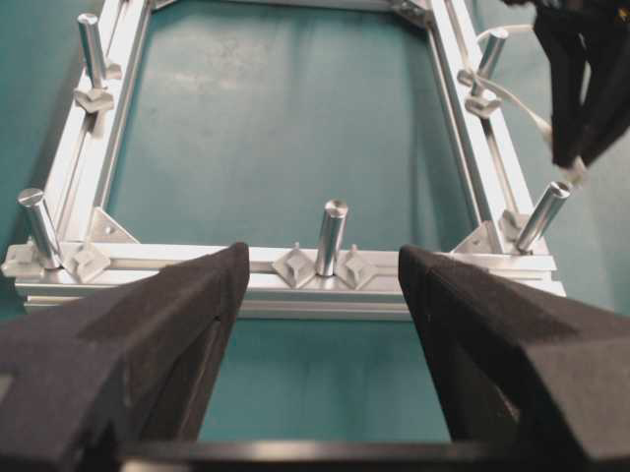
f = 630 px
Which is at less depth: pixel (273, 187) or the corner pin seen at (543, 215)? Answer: The corner pin seen at (543, 215), by the look of it.
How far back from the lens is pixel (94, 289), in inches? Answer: Approximately 13.2 inches.
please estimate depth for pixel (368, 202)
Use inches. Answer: About 17.0 inches.
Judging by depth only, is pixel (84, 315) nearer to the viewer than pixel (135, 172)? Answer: Yes
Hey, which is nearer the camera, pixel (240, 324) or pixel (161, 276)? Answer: I'd say pixel (161, 276).
